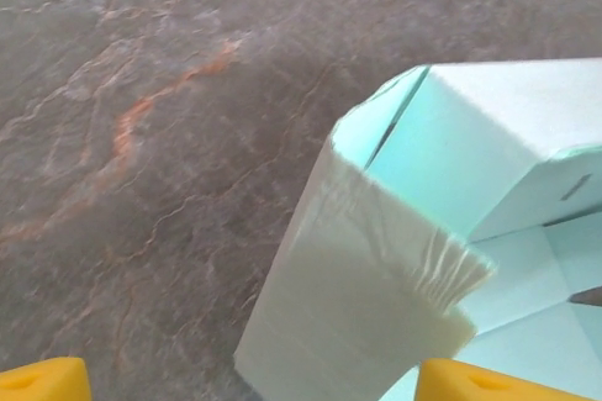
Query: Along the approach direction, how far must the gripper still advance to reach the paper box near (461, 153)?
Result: Roughly 4.1 centimetres.
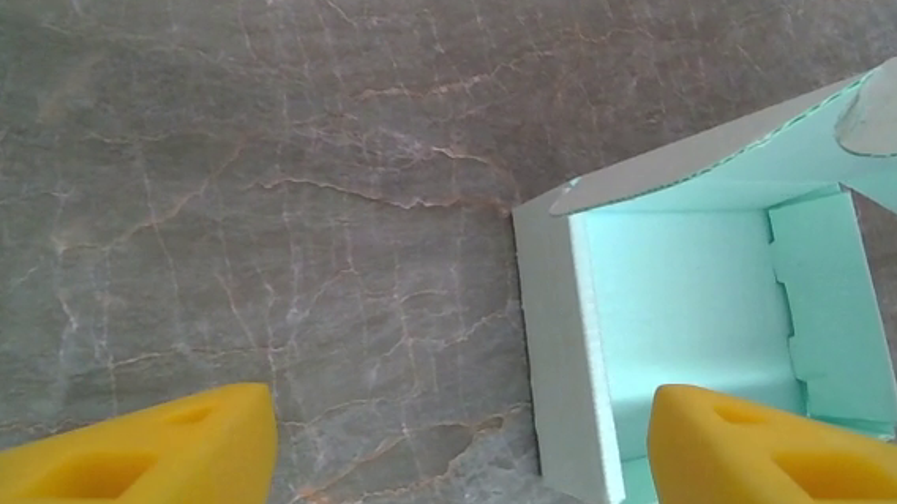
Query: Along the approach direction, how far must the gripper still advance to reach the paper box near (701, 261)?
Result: Roughly 16.9 centimetres.
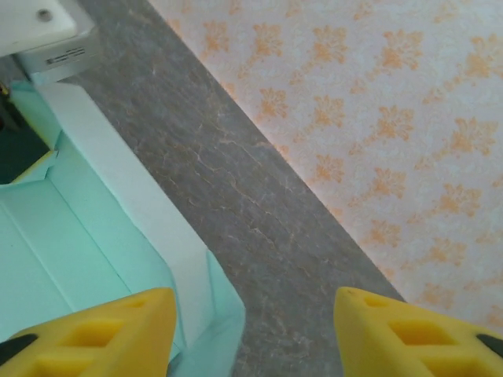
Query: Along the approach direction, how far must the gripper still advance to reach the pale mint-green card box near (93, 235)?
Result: Roughly 14.3 centimetres.
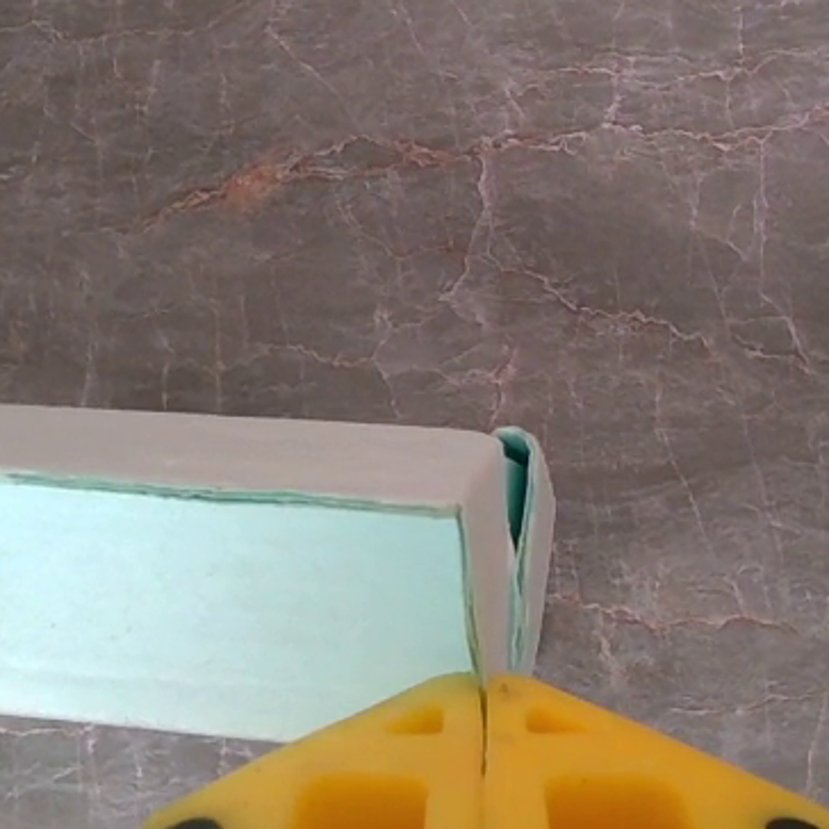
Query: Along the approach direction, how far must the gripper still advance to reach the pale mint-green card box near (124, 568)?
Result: Roughly 2.0 centimetres.
